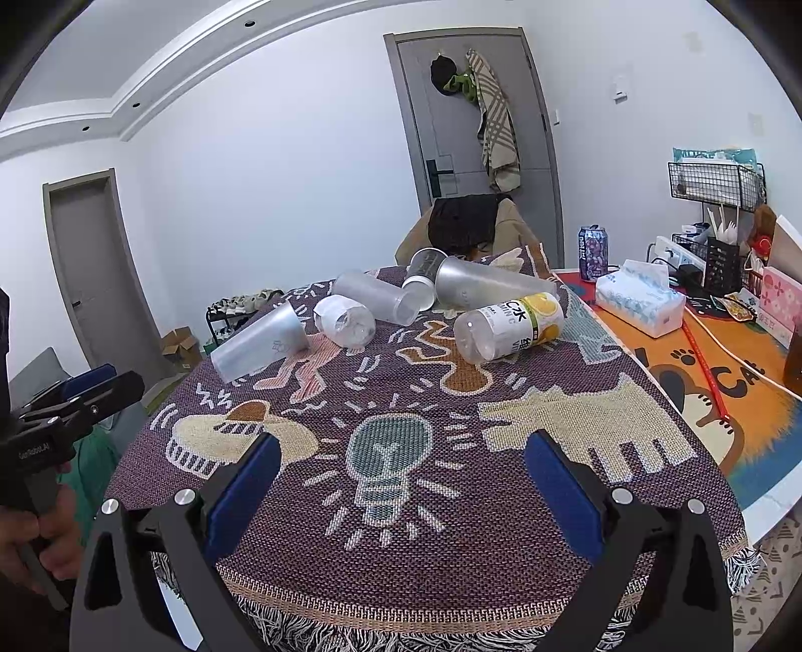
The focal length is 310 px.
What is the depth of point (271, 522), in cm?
20.8
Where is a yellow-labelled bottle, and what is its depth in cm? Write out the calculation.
Pixel: (512, 326)
Opposite edges: (502, 302), (516, 352)
Span in pixels = sqrt((516 - 502)^2 + (352 - 302)^2) = 52 px
Physical span ≈ 6.1 cm
Distance from the camera = focal length * physical span / span in pixels = 310 * 6.1 / 52 = 36.4 cm
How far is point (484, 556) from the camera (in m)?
0.16
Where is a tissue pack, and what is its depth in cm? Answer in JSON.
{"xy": [639, 301], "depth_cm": 34.1}
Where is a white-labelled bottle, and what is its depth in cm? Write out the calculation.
Pixel: (346, 321)
Opposite edges: (330, 340), (358, 302)
Span in pixels = sqrt((358 - 330)^2 + (340 - 302)^2) = 47 px
Physical span ≈ 7.1 cm
Distance from the camera = focal length * physical span / span in pixels = 310 * 7.1 / 47 = 46.8 cm
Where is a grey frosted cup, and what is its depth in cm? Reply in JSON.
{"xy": [486, 283], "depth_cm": 46.4}
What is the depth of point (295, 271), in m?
2.01
